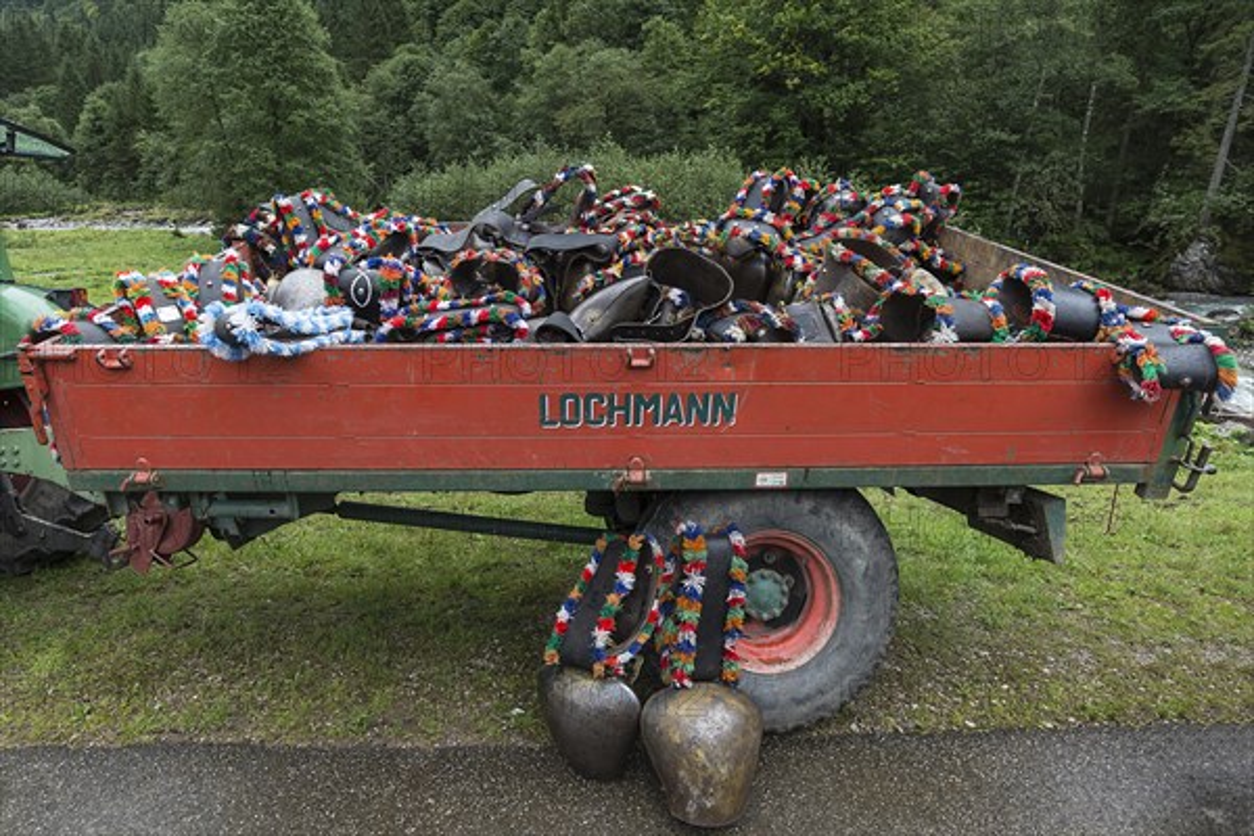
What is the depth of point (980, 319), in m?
3.281
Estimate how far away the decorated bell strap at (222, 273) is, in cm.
358.6
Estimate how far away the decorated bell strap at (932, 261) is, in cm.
452.0
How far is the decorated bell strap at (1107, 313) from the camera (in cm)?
324.2
